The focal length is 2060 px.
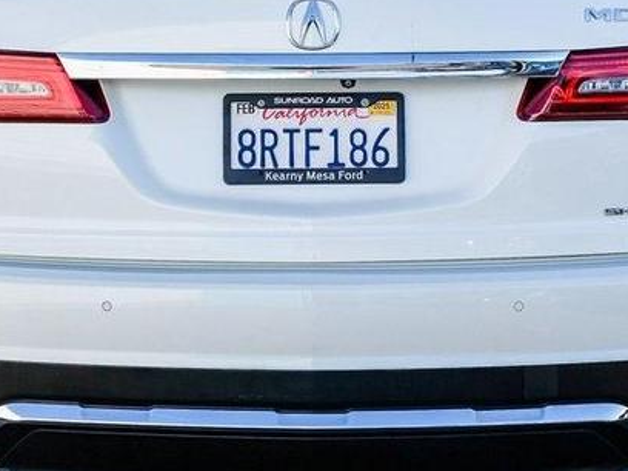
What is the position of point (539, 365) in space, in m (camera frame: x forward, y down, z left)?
(3.92, 0.25, -0.43)

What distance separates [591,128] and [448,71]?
0.98 feet

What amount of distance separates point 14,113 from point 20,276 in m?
0.31

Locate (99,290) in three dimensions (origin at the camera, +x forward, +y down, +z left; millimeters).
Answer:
(3907, 104, 408)

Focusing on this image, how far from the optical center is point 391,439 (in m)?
3.94

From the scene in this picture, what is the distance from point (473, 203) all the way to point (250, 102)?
47cm

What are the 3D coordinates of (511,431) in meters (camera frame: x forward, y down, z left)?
(3.94, 0.37, -0.38)

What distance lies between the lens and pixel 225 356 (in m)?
3.90

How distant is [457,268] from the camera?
392 cm

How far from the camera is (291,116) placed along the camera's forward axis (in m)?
3.91

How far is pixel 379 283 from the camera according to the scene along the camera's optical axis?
388 cm

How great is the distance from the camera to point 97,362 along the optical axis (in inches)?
155

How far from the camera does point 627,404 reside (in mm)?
3996

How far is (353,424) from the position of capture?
392 cm

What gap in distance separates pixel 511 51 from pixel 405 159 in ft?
0.94

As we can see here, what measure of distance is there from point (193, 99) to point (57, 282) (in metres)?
0.43

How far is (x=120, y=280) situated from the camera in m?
3.91
